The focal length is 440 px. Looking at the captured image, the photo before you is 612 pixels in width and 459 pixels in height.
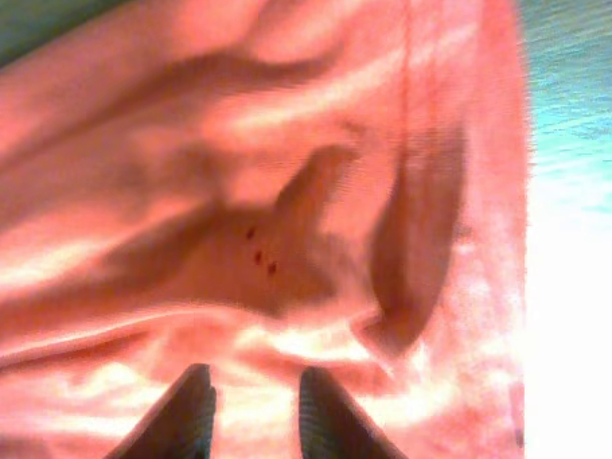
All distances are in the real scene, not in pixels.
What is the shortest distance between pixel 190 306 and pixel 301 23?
0.084 metres

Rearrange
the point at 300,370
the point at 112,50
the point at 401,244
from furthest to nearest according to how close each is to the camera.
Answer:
1. the point at 300,370
2. the point at 401,244
3. the point at 112,50

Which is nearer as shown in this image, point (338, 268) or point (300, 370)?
point (338, 268)

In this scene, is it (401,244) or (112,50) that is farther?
(401,244)

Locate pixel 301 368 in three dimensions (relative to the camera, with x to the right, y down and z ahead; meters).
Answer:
(-0.002, 0.046, 0.146)

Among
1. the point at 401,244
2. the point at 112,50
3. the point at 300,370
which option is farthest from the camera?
the point at 300,370

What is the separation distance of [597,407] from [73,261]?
0.619 ft

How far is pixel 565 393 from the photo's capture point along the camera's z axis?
166 millimetres

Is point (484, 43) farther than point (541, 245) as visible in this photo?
No

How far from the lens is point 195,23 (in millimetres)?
100

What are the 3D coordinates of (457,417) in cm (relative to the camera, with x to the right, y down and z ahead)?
(5.2, 6.6, 15.9)

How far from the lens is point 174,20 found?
3.91 inches

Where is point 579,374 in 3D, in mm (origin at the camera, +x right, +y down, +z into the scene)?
(93, 50, 161)

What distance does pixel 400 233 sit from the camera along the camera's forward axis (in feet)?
0.402

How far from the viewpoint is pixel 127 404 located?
15.6 centimetres

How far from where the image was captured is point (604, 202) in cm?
12.6

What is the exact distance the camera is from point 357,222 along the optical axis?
12.1 cm

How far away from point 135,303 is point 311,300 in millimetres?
55

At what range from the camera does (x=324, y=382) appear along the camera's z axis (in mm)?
82

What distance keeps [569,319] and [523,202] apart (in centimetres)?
5.0

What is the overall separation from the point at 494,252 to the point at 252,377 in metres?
0.086

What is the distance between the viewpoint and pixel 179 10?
0.324 feet

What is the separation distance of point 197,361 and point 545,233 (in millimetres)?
114
